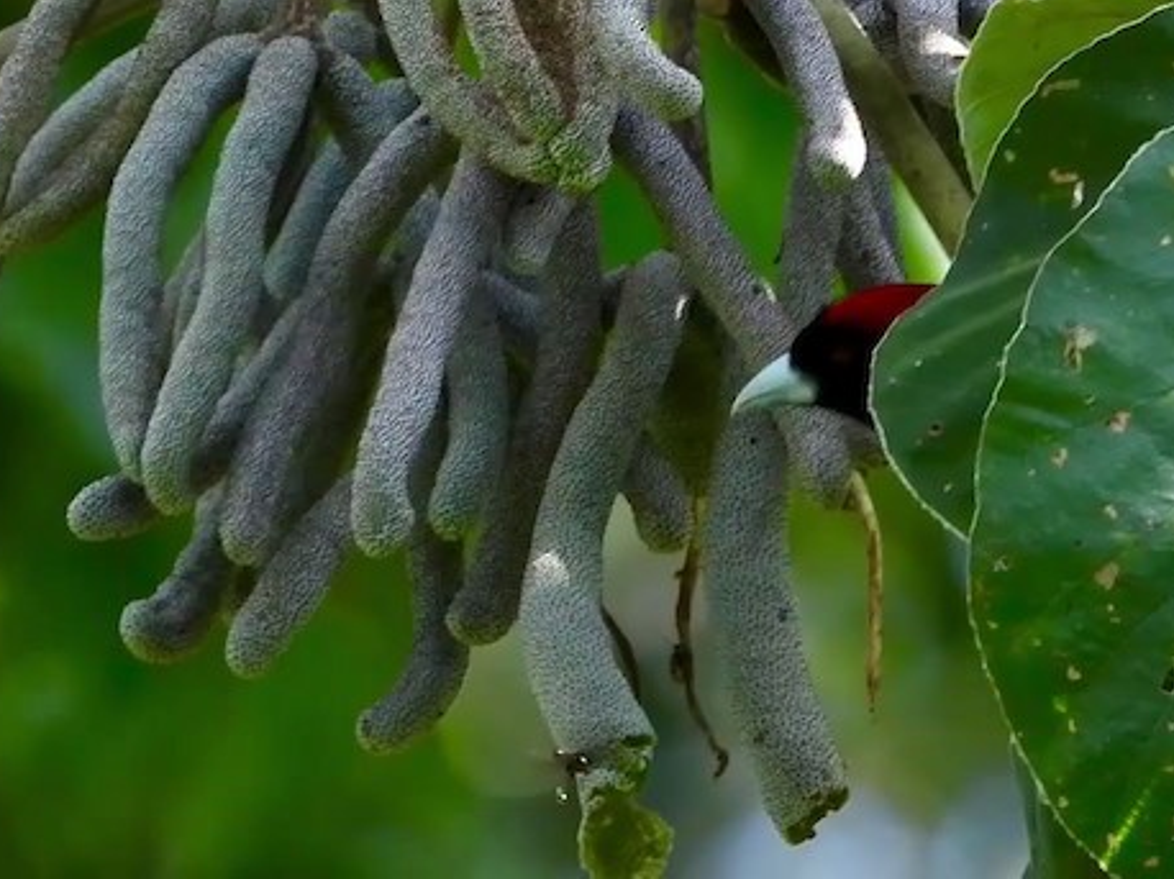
[INFO] pixel column 1098, row 306 camera depth (inches): 26.3
[INFO] range to the grey-green seed pod at column 583, row 521 (inches): 30.6
[INFO] the overlapping leaf at column 1044, row 211 vs the bird farther: bird
[INFO] the brown stem at column 683, row 644 depth value (inches): 34.5
[INFO] pixel column 132, row 303 z-depth (inches): 31.7
